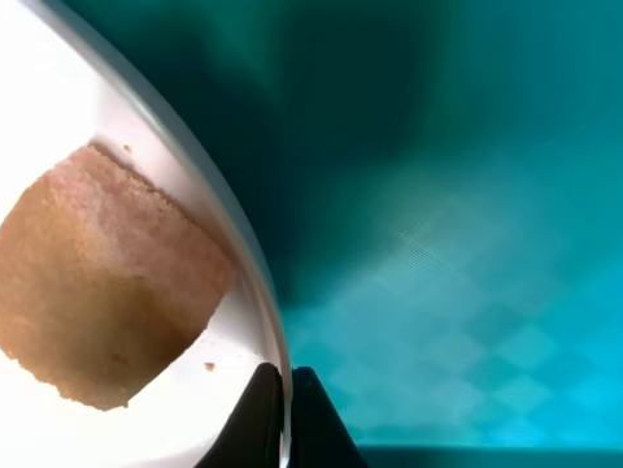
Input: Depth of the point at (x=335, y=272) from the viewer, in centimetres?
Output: Maybe 10.4 centimetres.
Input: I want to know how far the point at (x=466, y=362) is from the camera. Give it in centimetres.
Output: About 11.5 centimetres.
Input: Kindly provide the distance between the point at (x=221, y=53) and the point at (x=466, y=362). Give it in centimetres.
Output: The distance is about 9.7 centimetres.
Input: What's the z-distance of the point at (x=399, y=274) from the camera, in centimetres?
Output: Maybe 10.2 centimetres.
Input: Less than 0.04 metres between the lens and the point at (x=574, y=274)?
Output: no
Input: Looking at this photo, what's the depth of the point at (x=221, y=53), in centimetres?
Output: Roughly 8.0 centimetres.
